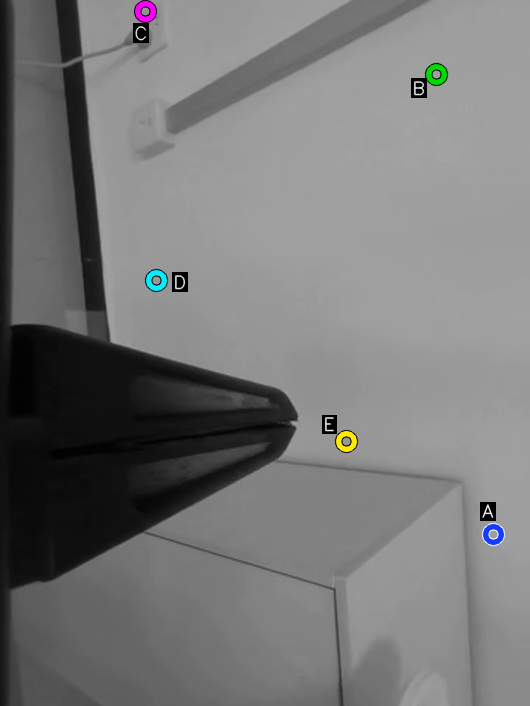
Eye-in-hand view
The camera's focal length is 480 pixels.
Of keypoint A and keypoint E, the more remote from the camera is keypoint E.
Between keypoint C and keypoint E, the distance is 80.7 cm.
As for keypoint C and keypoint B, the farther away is keypoint C.
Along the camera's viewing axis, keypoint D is 89.0 cm out.
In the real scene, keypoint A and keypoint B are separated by 52.7 cm, point to point.
